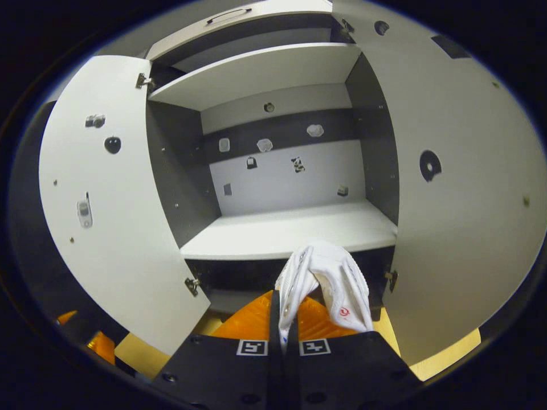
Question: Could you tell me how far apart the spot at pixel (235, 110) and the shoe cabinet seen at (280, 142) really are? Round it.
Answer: 19 centimeters

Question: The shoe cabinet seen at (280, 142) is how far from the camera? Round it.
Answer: 52 centimeters

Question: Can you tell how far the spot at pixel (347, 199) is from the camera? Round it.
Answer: 54 centimeters

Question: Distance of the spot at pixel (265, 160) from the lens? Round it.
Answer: 54 centimeters

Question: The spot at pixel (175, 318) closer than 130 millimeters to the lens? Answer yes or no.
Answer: No

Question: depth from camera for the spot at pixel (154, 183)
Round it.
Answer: 32 centimeters

